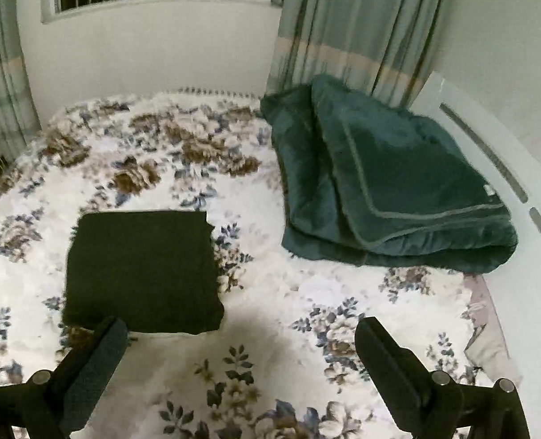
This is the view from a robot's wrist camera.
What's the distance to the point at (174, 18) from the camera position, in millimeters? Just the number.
1149

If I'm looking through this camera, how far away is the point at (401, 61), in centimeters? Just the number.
136.8

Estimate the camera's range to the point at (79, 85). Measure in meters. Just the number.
1.274

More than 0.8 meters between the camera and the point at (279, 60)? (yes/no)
Yes.

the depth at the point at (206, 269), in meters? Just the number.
0.526

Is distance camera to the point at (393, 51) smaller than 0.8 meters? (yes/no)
No.

